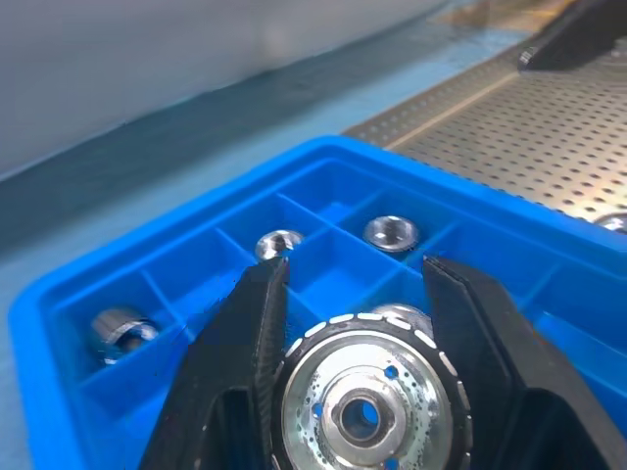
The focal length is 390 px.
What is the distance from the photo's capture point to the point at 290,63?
0.64 m

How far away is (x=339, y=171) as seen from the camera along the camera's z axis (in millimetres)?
290

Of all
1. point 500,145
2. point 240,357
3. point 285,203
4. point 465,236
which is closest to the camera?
point 240,357

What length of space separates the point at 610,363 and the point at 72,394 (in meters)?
0.24

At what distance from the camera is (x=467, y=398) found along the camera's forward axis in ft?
0.24

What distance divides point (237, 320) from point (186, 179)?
1.183 ft

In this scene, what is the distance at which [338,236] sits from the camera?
0.24m

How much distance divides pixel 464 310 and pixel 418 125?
0.37 m

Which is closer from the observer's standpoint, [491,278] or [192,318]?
[491,278]

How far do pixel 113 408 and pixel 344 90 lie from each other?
0.47 metres

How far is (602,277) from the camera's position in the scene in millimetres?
173

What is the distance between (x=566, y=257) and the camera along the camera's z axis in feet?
0.60

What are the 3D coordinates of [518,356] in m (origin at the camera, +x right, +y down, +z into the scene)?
(0.034, 0.019, 0.062)

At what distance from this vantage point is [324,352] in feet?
0.27

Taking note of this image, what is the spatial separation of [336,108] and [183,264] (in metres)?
0.32

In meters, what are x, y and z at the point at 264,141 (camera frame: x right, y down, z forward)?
(-0.054, -0.115, 0.445)

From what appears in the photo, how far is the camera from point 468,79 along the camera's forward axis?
446 mm

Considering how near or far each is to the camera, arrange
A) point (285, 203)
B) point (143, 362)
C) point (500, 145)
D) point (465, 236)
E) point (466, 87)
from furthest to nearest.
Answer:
point (466, 87), point (500, 145), point (285, 203), point (465, 236), point (143, 362)

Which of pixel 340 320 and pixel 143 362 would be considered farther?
pixel 143 362

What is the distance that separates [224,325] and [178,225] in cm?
18.3

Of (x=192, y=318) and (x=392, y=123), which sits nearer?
(x=192, y=318)

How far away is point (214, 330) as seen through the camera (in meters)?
0.07

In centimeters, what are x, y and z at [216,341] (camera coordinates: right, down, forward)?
(-1.7, 1.8, 6.8)
